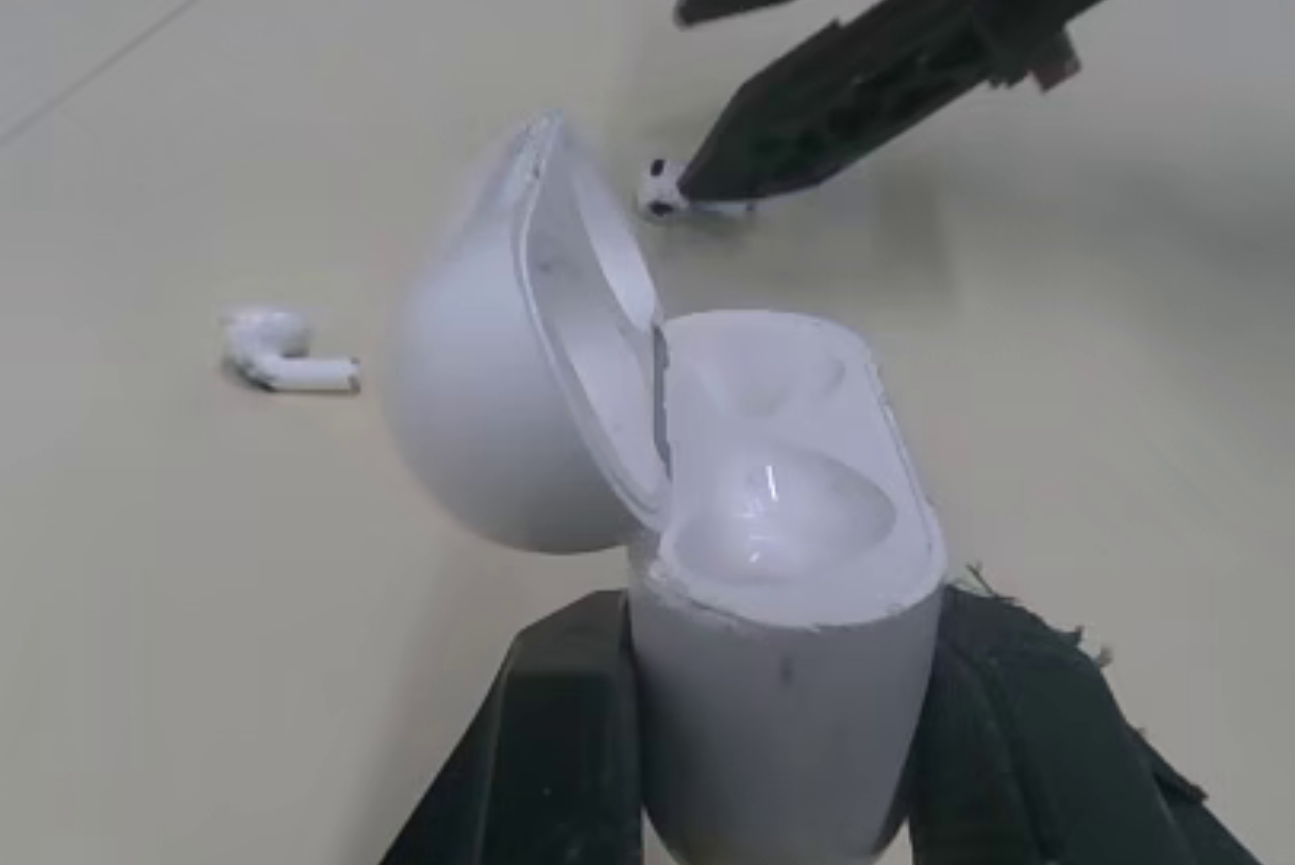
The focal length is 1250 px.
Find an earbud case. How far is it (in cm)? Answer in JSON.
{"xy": [725, 445], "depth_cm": 8.5}
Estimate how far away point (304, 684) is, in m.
0.191
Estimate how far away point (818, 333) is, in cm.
9.8
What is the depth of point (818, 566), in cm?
7.7
